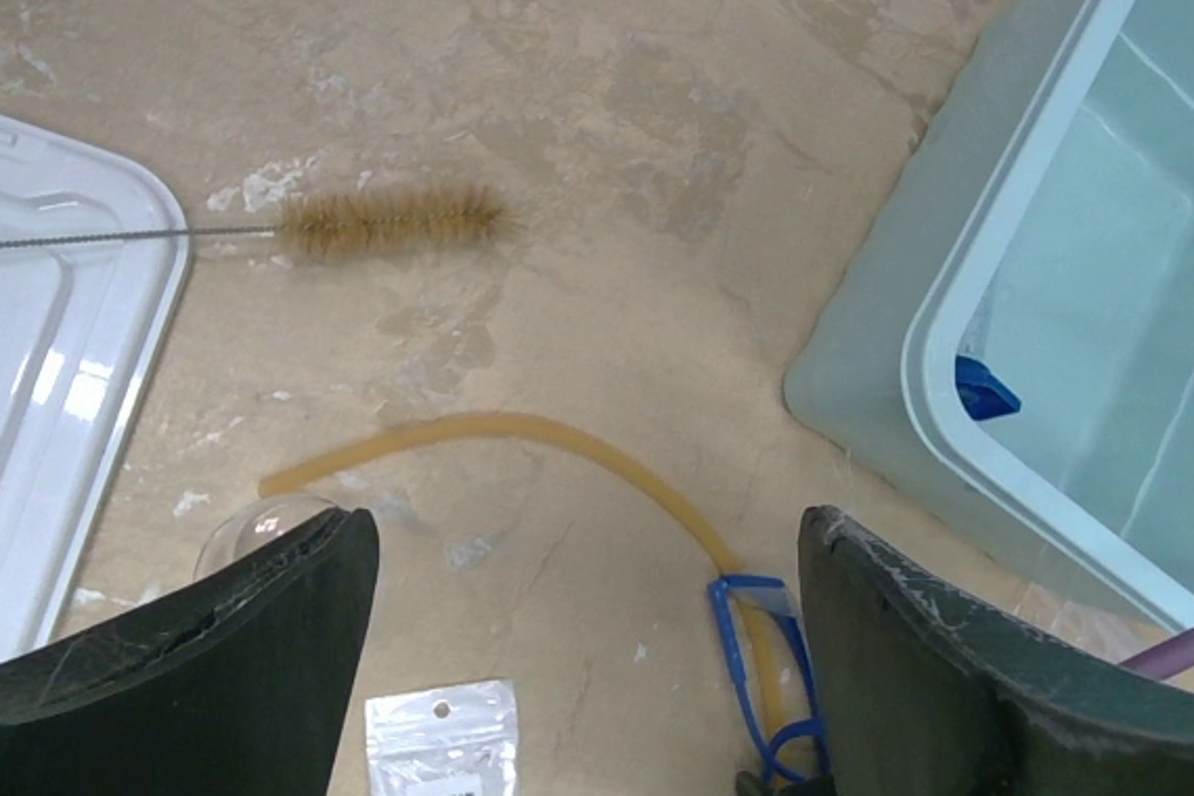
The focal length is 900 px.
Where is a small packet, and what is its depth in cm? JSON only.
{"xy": [443, 734], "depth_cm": 35.7}
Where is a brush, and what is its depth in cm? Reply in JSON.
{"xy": [380, 220], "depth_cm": 34.6}
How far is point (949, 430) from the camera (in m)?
0.273
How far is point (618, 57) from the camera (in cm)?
40.4
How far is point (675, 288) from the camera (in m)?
0.405
